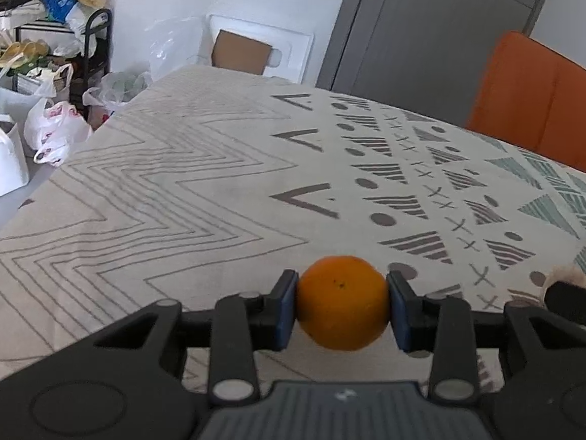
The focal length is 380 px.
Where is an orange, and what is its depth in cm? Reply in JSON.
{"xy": [341, 299], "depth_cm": 12.4}
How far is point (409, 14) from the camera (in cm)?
146.5
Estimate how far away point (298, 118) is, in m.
0.349
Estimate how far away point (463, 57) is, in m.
1.587
